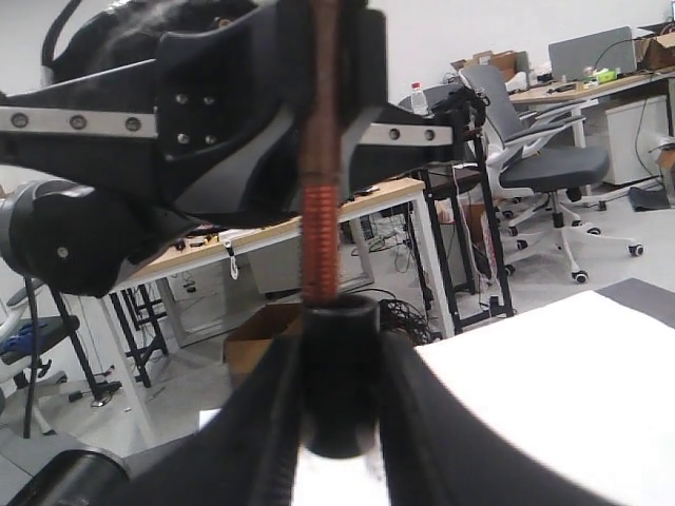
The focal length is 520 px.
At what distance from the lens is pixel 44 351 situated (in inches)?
90.99

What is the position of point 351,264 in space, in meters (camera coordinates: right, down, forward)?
(0.084, 0.232, 3.355)

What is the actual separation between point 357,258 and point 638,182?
74.44 inches

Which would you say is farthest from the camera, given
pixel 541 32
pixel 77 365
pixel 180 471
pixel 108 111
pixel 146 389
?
pixel 541 32

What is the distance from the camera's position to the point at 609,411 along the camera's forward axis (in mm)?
532

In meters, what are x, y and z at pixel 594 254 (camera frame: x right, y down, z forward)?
(1.290, 0.132, 2.632)

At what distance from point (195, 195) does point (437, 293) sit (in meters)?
1.941

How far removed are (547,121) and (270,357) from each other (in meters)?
2.886

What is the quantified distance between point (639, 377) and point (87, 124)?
0.608 m

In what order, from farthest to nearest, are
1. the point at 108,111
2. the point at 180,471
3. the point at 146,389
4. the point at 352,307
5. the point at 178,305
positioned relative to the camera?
the point at 178,305
the point at 146,389
the point at 108,111
the point at 352,307
the point at 180,471

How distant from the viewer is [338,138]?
0.381 feet

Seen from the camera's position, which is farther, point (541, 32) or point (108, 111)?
point (541, 32)

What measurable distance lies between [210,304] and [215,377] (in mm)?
997

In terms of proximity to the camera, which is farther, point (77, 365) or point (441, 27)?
point (441, 27)

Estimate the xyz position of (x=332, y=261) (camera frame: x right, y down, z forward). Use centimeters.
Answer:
(-0.1, 0.7, 11.5)

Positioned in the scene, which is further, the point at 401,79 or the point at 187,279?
the point at 401,79

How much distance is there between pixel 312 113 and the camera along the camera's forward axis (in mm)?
113

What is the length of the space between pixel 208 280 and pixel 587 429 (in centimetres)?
323.1

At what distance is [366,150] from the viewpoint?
0.645 feet

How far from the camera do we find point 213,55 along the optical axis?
14.6 centimetres

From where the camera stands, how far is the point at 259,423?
0.080 metres

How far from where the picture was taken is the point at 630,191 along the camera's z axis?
3.301 meters

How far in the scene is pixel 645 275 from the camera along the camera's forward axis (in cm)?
228.5
